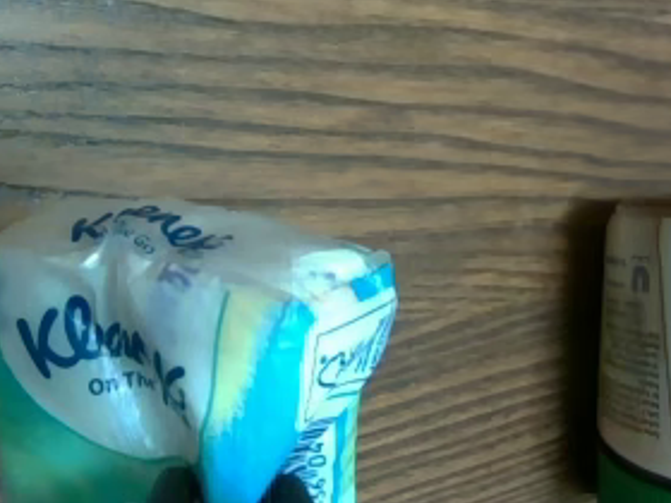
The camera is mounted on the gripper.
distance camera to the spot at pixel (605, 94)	20.8 centimeters
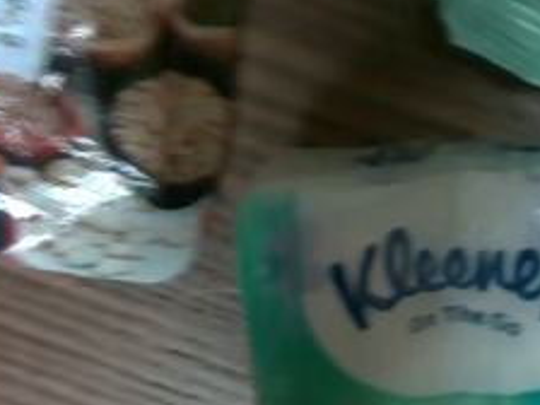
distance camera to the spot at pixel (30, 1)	8.9 centimeters
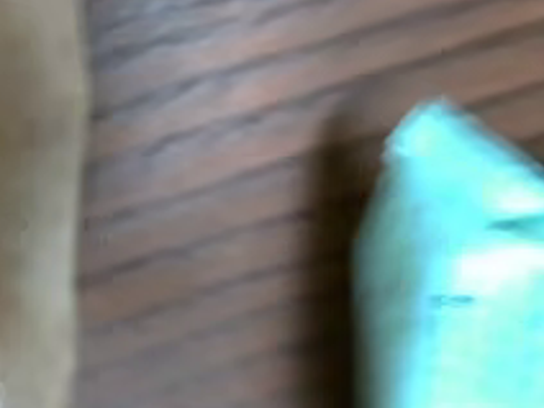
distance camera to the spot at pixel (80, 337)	11.9 centimeters
